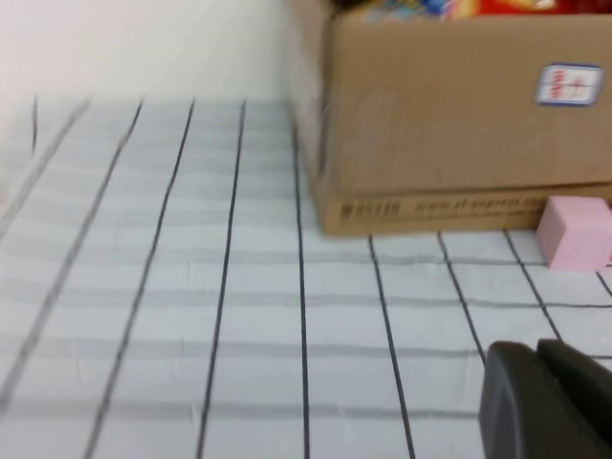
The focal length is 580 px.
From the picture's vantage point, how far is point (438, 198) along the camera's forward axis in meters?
0.388

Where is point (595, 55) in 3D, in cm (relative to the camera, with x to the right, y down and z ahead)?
(16.8, -10.4, 33.4)

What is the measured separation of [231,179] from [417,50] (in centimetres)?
19.8

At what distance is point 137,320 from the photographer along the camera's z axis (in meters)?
0.339

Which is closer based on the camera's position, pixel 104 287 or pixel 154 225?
pixel 104 287

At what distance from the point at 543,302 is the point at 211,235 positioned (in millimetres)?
223

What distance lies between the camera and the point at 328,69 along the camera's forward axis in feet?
1.086

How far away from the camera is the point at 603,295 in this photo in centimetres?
37.0

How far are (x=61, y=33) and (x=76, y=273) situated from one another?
0.276 meters

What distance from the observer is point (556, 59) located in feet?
1.091

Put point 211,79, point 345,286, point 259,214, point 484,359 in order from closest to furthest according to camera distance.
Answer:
point 484,359, point 345,286, point 259,214, point 211,79

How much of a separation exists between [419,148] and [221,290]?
152mm

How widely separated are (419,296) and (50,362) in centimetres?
21.7

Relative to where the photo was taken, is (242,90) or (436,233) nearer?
(436,233)

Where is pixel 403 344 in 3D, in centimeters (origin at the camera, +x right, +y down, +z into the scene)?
(5.8, 6.2, 33.2)

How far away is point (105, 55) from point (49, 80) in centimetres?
6.3

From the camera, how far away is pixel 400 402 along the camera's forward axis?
0.989 ft

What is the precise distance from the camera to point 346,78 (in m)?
0.323

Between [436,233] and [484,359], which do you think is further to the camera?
[436,233]

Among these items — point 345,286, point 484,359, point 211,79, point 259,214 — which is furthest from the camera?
point 211,79

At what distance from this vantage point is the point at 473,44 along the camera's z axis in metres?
0.321

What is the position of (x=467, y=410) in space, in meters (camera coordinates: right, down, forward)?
(0.085, 0.089, 0.299)

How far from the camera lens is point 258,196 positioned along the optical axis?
1.468ft
